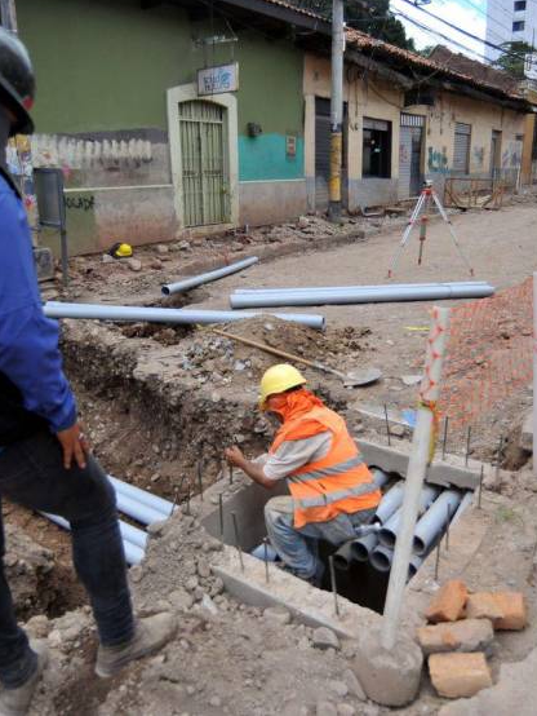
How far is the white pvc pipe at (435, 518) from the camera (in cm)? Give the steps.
Edge pixels: (460, 492), (413, 549)
Actual size ≈ 39.0 cm
Size in the image = √((460 - 413)² + (549 - 492)²) = 74 px
Focal length ≈ 580 px
Distance = focal length × actual size / size in the image = 580 × 39.0 / 74 = 305.7 cm
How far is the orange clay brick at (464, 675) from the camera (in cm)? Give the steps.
Edge pixels: (428, 675), (492, 675)
Actual size ≈ 19.8 cm
Size in the image = 492 - 428 = 64 px
Distance = focal length × actual size / size in the image = 580 × 19.8 / 64 = 179.4 cm
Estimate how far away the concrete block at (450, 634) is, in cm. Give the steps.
Edge pixels: (416, 639), (494, 633)
Actual size ≈ 25.7 cm
Size in the image = √((494 - 416)² + (639 - 633)²) = 78 px
Distance = focal length × actual size / size in the image = 580 × 25.7 / 78 = 191.1 cm
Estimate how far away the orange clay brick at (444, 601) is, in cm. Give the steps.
Edge pixels: (427, 608), (466, 608)
Actual size ≈ 13.8 cm
Size in the image = 466 - 427 = 39 px
Distance = focal length × actual size / size in the image = 580 × 13.8 / 39 = 205.2 cm
